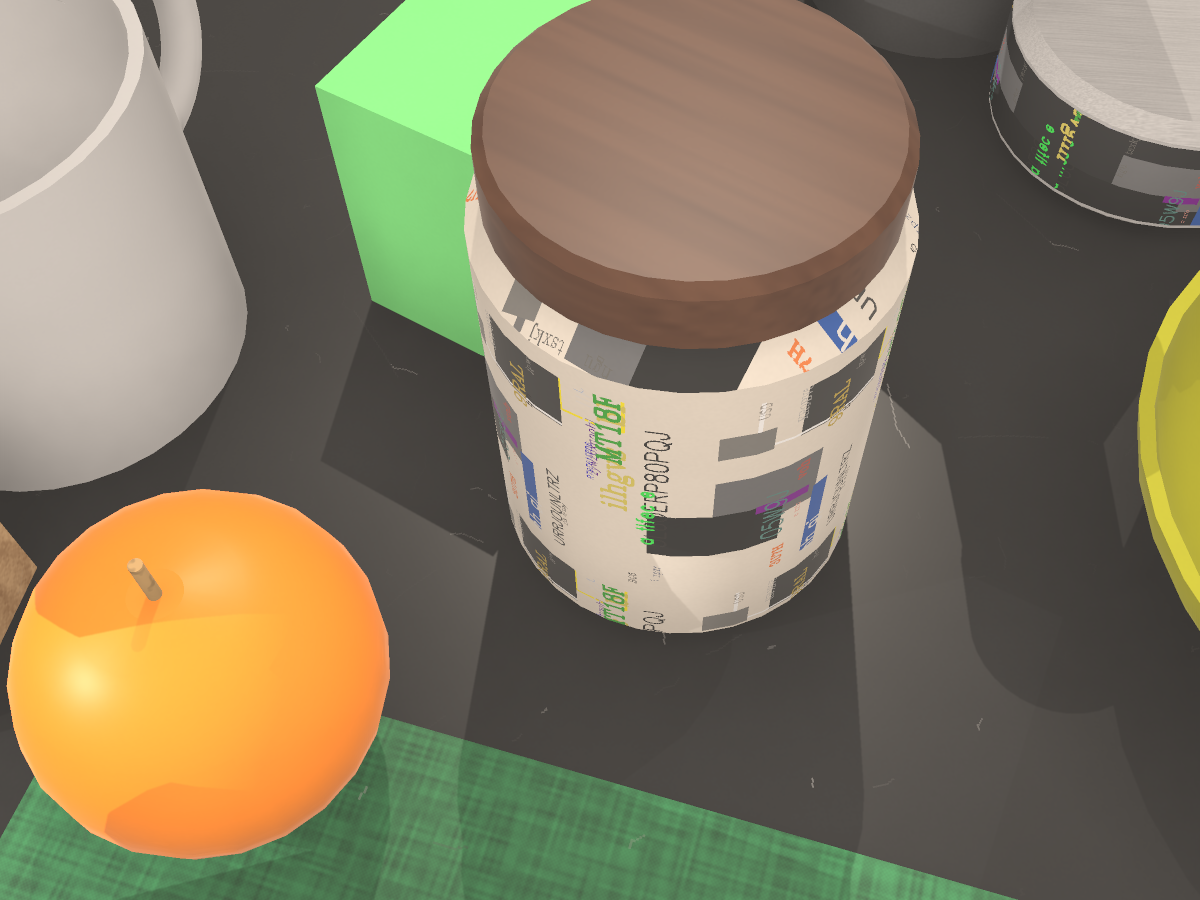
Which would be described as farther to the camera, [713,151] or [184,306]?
[184,306]

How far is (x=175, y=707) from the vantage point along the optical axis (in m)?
0.208

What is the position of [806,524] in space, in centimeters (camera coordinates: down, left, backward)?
(1.4, -3.9, -24.6)

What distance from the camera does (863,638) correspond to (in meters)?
0.274

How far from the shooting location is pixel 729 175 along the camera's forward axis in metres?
0.195

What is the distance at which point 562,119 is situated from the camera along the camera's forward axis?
0.664ft

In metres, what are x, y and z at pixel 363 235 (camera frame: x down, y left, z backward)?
(-0.050, 0.055, -0.305)

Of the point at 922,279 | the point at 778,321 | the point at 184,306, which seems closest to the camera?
the point at 778,321

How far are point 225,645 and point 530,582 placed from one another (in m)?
0.085

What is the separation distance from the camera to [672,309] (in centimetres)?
18.6

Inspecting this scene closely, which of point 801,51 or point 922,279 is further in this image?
point 922,279

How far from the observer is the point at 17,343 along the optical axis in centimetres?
25.9

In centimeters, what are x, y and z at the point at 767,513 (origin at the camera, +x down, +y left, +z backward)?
(1.1, -3.0, -23.4)

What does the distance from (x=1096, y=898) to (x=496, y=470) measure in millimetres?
151

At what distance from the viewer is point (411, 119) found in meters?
0.264

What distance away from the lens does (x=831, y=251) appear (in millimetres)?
187

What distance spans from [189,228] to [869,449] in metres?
0.159

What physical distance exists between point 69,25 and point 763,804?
0.739ft

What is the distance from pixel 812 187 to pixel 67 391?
16.7 centimetres

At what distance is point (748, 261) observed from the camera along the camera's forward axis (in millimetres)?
186

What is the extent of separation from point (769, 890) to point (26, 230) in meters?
0.185

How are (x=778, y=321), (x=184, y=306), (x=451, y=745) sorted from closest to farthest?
(x=778, y=321) → (x=451, y=745) → (x=184, y=306)
